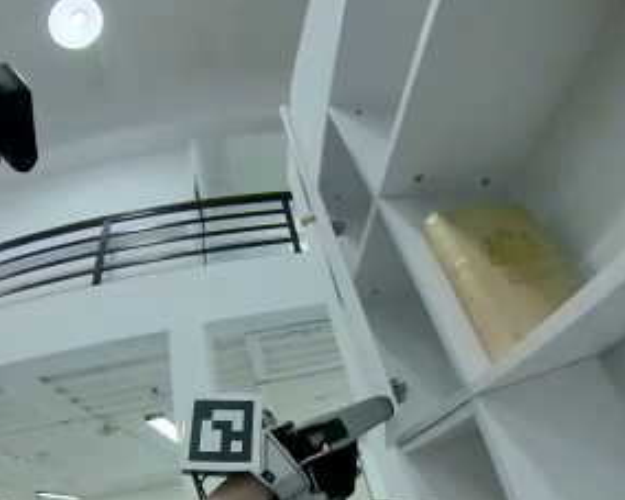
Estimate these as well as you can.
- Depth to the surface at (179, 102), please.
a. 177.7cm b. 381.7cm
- b
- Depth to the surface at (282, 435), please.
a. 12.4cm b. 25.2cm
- b
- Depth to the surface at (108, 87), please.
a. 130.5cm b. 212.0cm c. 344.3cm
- c
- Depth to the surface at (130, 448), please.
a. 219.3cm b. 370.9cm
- b
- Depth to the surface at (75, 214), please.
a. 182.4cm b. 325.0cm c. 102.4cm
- b
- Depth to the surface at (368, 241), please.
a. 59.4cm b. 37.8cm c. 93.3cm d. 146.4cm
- a
